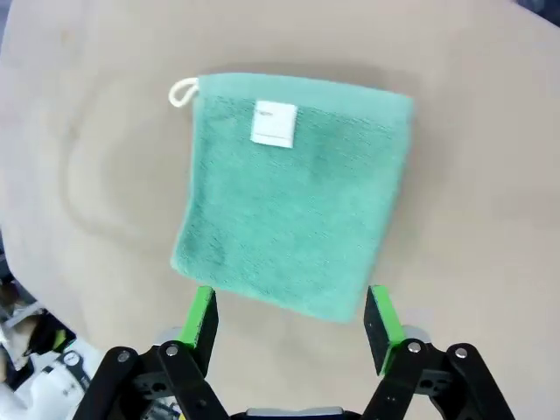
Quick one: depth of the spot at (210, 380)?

Around 0.373 m.

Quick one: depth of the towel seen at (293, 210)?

Around 0.235 m.

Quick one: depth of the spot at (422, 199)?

Around 0.226 m.

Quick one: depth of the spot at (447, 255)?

Around 0.231 m.

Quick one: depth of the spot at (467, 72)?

Around 0.187 m.

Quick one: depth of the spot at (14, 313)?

Around 1.413 m.

